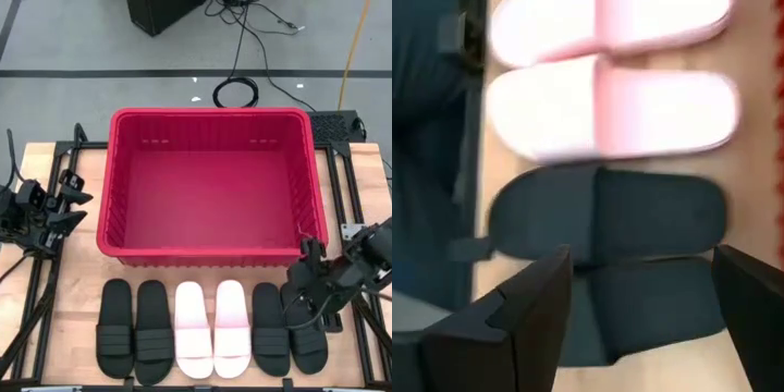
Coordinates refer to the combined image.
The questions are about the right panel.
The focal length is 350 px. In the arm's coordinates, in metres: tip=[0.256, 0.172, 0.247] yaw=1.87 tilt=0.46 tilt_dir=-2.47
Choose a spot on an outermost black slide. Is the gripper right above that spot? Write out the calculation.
Outermost black slide: at (628, 299)
Spot straight below the gripper: (662, 233)
Offset right in the image ≈ -0.030 m
Offset up in the image ≈ -0.061 m
Image right, in the arm's axes = (cos(yaw), sin(yaw)) = (cos(1.87), sin(1.87)) = (-0.295, 0.956)
Image up, in the arm's axes = (-sin(yaw), cos(yaw)) = (-0.956, -0.295)
Move = offset right × image right + offset up × image up = -0.030 × (-0.295, 0.956) + (-0.061) × (-0.956, -0.295) = (0.067, -0.011) m
Target = tip + move = (0.256, 0.172) + (0.067, -0.011) = (0.323, 0.161) m
Length of the move = √(0.067² + (-0.011)²) = 0.068 m
Lined up (within 0.02 m)? 0.068 ≥ 0.02, so no
